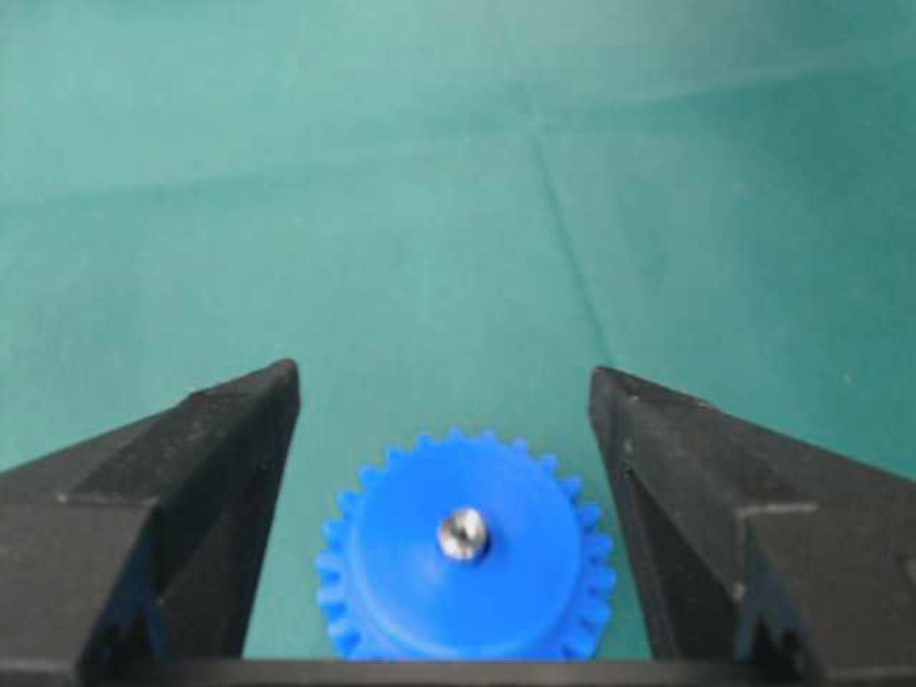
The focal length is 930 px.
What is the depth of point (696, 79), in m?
0.386
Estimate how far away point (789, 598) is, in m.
0.089
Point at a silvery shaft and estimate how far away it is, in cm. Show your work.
Position in the image: (461, 534)
Edges: (438, 534), (487, 534)
Size in the image = 487 - 438 = 49 px
Actual size ≈ 1.2 cm
Depth = focal length · actual size / size in the image = 930 · 1.2 / 49 = 22.8 cm
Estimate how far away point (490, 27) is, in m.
0.405
